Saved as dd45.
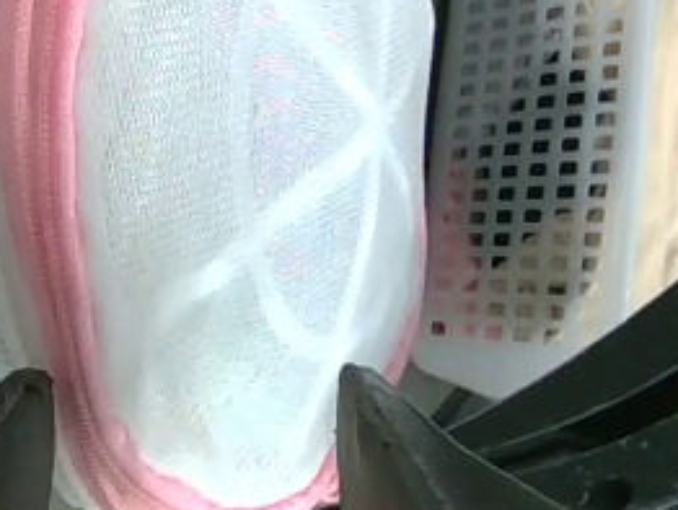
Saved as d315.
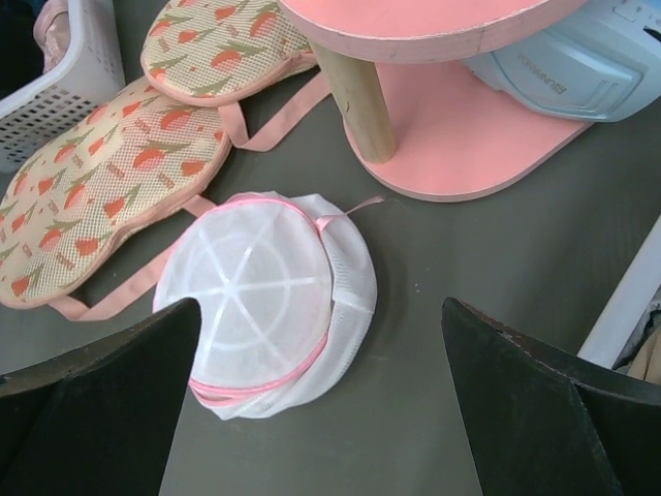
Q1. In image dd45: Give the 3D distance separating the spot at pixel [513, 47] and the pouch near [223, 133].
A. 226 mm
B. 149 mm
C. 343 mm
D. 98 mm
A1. C

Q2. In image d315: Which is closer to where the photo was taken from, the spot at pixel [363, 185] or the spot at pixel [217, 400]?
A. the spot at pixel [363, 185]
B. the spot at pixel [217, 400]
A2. B

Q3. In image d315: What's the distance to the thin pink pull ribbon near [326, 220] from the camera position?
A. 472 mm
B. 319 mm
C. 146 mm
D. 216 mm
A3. B

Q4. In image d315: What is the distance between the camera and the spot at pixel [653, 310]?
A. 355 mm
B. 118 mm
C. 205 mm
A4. C

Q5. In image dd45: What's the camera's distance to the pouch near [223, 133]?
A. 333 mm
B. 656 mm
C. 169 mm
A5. C

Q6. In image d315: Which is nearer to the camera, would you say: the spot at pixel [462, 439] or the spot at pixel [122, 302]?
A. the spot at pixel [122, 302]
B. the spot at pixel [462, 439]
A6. B

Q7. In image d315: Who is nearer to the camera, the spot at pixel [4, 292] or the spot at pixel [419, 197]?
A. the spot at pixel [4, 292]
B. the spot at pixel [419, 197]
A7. B

